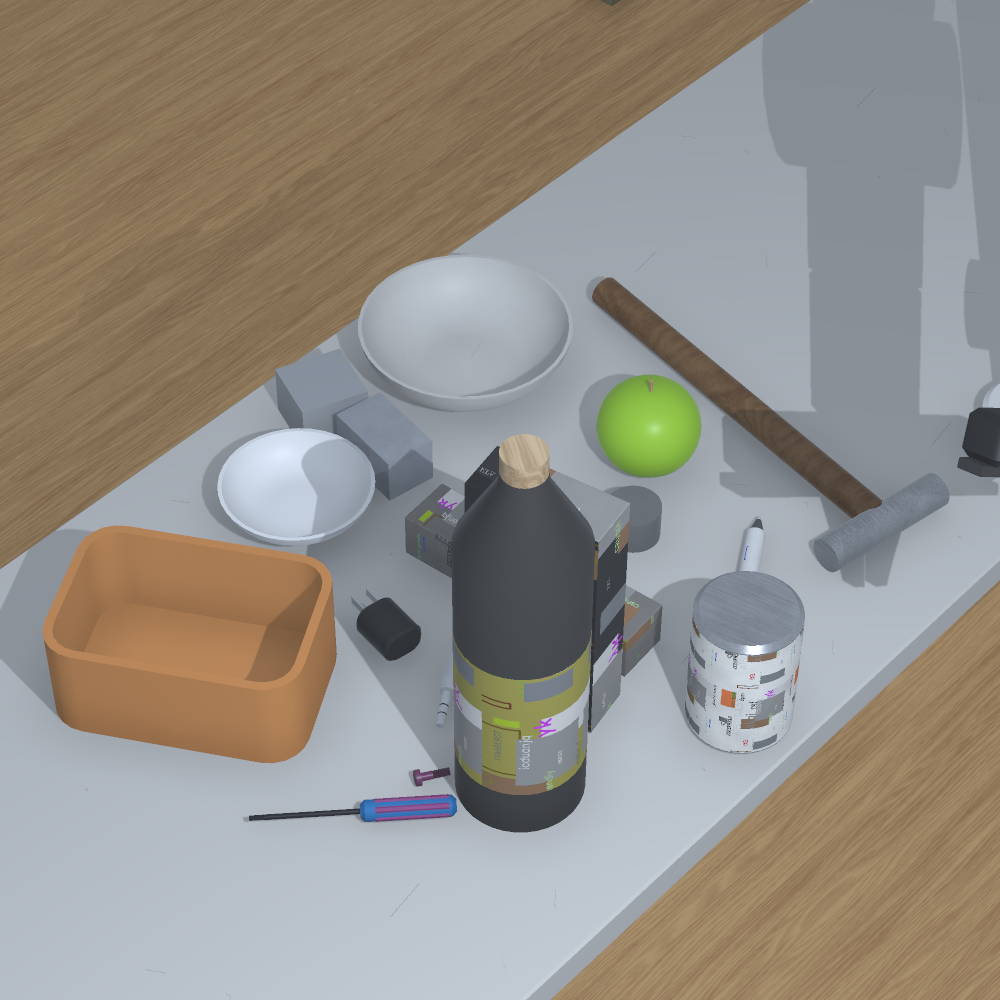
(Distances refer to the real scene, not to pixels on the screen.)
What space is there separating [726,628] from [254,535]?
0.373 metres

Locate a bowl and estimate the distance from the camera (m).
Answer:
[296, 486], 2.022 m

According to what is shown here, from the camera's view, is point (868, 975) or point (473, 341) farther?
point (868, 975)

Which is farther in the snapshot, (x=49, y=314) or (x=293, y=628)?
(x=49, y=314)

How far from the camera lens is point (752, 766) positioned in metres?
1.845

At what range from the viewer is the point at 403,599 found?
1950 millimetres

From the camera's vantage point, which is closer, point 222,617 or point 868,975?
point 222,617

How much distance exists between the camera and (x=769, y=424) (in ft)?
6.696

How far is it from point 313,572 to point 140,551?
0.414 feet

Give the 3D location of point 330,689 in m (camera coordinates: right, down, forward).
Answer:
(-0.117, 0.131, 1.891)

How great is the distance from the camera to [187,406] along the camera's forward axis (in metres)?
3.342

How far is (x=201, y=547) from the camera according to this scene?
188.2cm

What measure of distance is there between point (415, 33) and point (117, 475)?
3.100 feet

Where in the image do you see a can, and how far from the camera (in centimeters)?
(743,661), 178.0 centimeters

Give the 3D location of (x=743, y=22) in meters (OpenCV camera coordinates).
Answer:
(0.347, -0.681, 3.895)

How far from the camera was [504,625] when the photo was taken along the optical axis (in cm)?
166.0

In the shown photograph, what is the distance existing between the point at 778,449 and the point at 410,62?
1.913 meters

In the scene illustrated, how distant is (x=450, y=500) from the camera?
196.6 centimetres

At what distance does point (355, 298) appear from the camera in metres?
3.481
